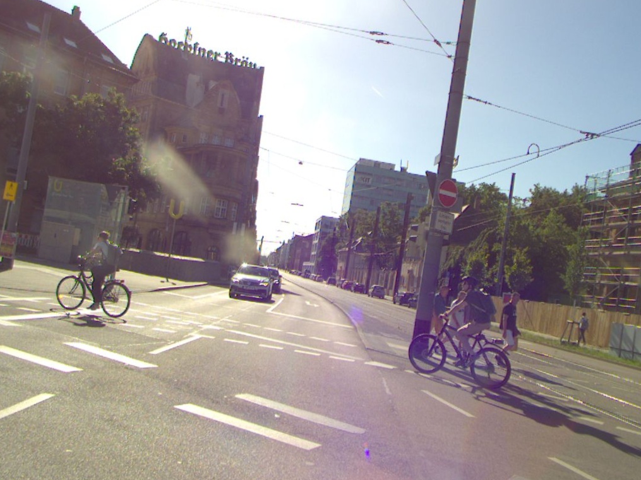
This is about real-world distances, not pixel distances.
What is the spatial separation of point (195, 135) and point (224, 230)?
12045 millimetres

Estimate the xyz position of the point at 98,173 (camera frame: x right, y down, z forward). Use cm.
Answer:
(-1556, -450, 4358)

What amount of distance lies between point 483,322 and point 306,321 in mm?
10519

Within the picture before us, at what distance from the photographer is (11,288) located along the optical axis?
56.8 feet

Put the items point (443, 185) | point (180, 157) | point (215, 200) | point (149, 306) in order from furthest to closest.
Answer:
point (180, 157)
point (215, 200)
point (149, 306)
point (443, 185)

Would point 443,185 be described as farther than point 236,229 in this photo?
No

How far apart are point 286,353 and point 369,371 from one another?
1667 millimetres

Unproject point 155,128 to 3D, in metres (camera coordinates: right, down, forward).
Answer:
(-19.89, -12.85, 75.03)

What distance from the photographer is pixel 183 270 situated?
3673cm

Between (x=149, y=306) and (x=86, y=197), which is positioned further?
(x=86, y=197)

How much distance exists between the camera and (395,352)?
46.5 feet

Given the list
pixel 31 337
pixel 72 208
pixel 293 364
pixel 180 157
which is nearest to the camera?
pixel 31 337

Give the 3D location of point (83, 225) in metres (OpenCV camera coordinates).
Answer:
(-12.24, -0.72, 32.08)

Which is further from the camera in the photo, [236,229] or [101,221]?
[236,229]

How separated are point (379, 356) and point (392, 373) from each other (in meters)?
2.59

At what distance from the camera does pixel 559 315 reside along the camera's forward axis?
41.2 meters

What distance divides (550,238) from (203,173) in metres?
33.6

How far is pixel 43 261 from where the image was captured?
100 feet

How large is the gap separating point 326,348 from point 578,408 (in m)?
4.98

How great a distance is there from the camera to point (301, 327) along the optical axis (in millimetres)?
17946

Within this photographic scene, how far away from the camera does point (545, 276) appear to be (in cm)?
5655

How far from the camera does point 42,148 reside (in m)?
40.4

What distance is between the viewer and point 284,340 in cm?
1345
